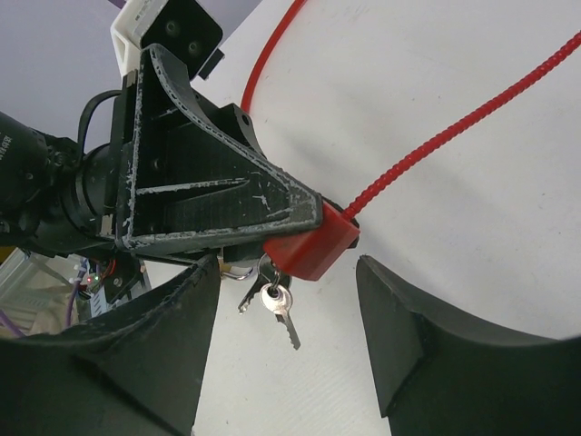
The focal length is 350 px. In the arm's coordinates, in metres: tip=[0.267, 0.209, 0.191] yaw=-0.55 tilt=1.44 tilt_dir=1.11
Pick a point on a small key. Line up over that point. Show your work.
Small key: at (277, 297)
Spot straight below the gripper: (288, 262)
Offset right in the image ≈ -0.009 m
Offset up in the image ≈ -0.012 m
Image right, in the arm's axes = (cos(yaw), sin(yaw)) = (cos(-0.55), sin(-0.55)) = (0.853, -0.523)
Image up, in the arm's axes = (-sin(yaw), cos(yaw)) = (0.523, 0.853)
Move = offset right × image right + offset up × image up = -0.009 × (0.853, -0.523) + (-0.012) × (0.523, 0.853) = (-0.014, -0.006) m
Goal = tip + move = (0.267, 0.209) + (-0.014, -0.006) = (0.253, 0.203) m
Length of the move = √((-0.014)² + (-0.006)²) = 0.015 m
Lined up already (within 0.02 m)? 0.015 < 0.02, so yes
